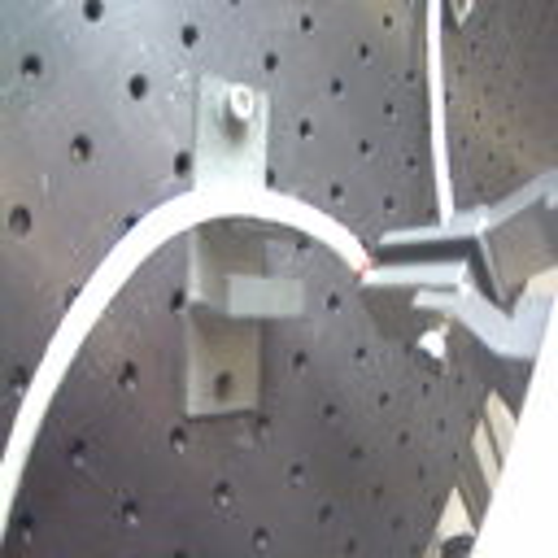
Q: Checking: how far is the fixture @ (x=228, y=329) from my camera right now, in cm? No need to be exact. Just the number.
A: 16
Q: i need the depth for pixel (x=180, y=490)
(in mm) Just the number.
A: 150
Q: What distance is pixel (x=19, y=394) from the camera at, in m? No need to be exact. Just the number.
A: 0.12
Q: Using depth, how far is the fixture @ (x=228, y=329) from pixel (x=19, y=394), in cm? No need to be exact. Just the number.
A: 7
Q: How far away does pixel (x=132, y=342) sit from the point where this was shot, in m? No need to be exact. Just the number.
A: 0.14
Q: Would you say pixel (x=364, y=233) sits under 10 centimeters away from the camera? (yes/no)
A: no
